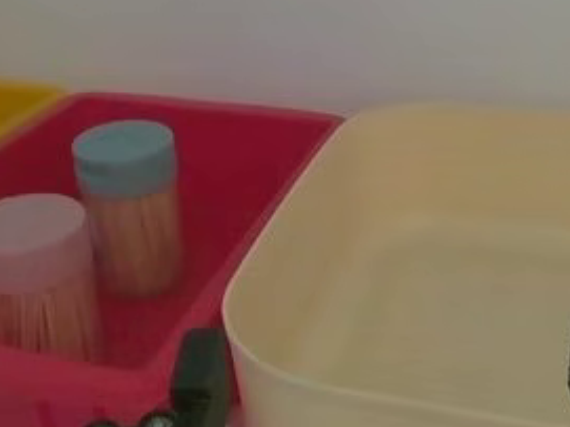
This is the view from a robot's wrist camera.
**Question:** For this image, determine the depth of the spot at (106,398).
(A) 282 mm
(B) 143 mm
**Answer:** (A)

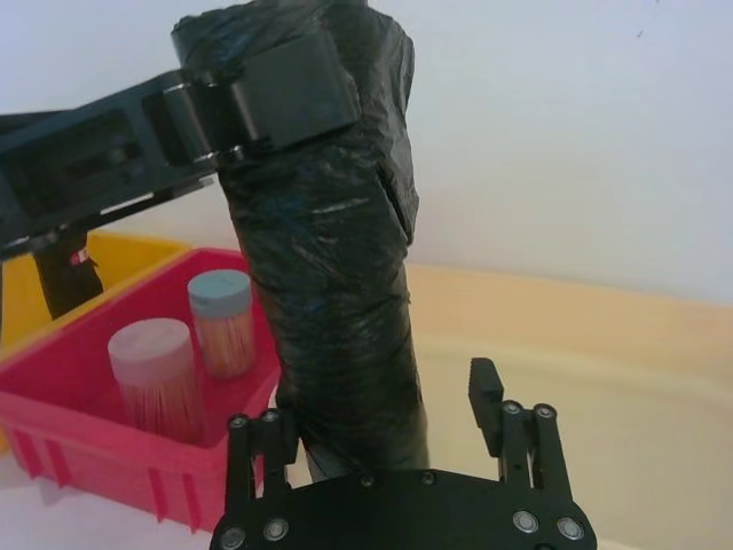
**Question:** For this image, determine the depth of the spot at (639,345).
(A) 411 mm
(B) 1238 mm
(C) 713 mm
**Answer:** (A)

